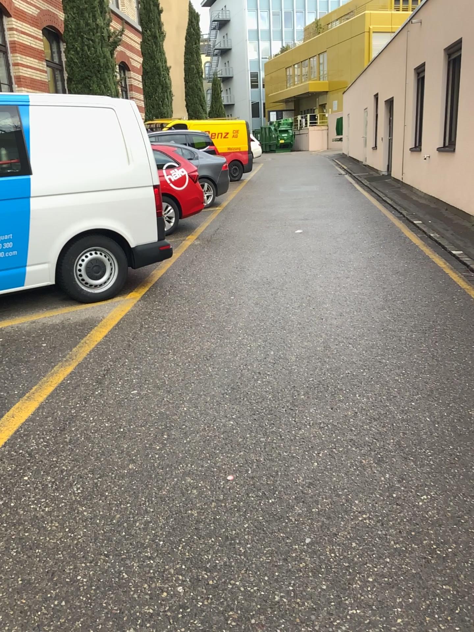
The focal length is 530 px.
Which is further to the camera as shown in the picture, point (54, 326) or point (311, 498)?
point (54, 326)

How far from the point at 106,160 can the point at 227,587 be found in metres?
4.08

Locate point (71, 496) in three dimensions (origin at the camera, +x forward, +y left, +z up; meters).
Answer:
(2.33, 0.73, -0.83)

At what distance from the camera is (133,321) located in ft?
14.6

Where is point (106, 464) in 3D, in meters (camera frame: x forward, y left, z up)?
(2.56, 0.63, -0.75)

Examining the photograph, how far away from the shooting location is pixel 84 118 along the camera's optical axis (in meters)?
4.77

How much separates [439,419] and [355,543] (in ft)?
3.67

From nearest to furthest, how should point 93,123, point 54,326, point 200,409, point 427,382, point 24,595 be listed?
point 24,595 < point 200,409 < point 427,382 < point 54,326 < point 93,123

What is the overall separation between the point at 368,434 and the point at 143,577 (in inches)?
53.9

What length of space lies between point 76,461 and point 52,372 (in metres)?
1.14

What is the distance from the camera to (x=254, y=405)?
308 centimetres

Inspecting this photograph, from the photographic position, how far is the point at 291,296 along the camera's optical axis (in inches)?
191

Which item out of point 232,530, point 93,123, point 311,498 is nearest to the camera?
point 232,530

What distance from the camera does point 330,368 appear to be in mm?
3539

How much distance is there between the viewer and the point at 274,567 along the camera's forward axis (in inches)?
75.6

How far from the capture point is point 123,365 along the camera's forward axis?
12.0ft

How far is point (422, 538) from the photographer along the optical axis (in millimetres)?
2047

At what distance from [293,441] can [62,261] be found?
2976mm

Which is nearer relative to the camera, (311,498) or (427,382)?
(311,498)

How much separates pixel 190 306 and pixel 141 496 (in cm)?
254

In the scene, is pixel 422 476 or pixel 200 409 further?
pixel 200 409

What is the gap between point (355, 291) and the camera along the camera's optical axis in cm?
496

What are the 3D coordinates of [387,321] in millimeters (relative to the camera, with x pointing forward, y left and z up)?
(4328, -1246, -98)
